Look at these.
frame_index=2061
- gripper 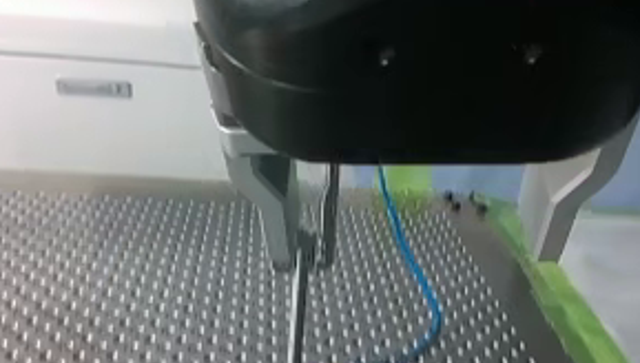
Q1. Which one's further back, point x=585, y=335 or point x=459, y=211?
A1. Point x=459, y=211

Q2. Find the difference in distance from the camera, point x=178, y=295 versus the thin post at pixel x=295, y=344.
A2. 15.6 centimeters

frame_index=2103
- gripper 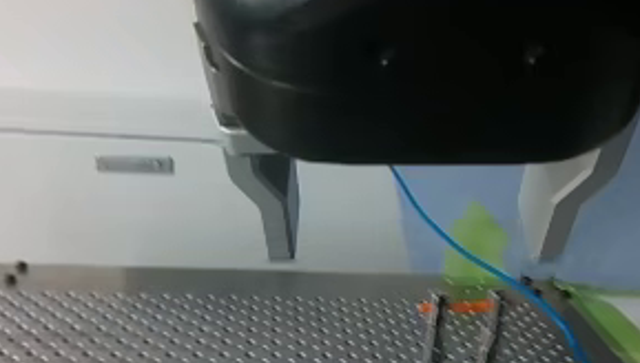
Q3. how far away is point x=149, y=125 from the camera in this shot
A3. 111.5 centimeters

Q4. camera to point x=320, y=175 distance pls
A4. 112.2 centimeters

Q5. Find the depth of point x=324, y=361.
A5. 51.5 centimeters

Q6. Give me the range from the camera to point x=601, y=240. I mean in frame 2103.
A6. 88.9 centimeters

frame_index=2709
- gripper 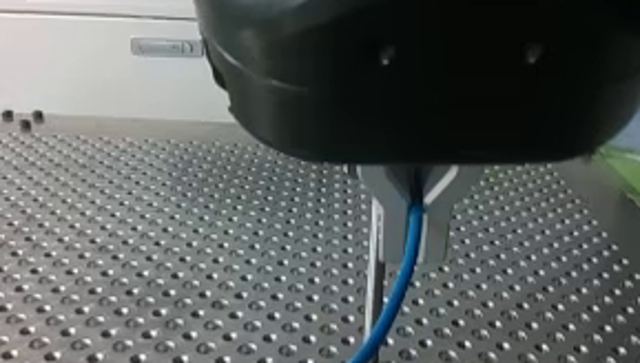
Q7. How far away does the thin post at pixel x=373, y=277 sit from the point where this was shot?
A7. 28.8 centimeters

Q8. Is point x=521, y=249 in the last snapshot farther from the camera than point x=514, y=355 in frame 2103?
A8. No

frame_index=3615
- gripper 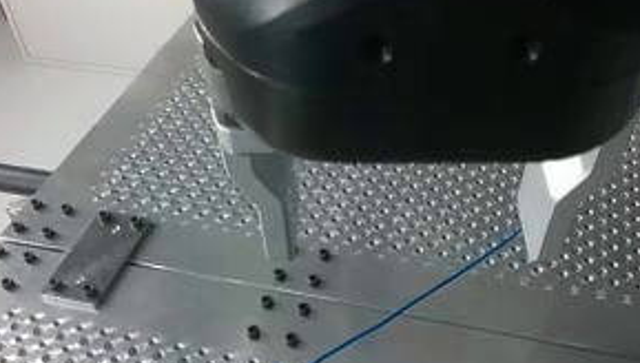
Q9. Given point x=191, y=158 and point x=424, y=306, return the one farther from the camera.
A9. Point x=191, y=158

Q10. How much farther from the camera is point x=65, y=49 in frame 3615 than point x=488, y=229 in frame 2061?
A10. 139.0 centimeters

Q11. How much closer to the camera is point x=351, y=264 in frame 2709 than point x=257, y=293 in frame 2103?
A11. 21.1 centimeters

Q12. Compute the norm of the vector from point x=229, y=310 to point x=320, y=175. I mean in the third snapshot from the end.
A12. 55.3 centimeters

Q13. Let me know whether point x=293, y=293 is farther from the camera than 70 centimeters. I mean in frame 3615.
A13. No

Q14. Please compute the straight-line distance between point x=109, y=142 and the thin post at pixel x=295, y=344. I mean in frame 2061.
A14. 91.2 centimeters

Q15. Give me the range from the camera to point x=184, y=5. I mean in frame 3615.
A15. 184.7 centimeters

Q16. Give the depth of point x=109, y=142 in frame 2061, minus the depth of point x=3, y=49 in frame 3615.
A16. -101.4 centimeters

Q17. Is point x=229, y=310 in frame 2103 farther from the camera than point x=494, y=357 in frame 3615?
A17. Yes

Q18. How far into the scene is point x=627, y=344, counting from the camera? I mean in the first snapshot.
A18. 49.5 centimeters

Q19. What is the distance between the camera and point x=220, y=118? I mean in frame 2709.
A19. 115.1 centimeters

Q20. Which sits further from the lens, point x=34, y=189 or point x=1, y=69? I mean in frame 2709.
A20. Point x=1, y=69

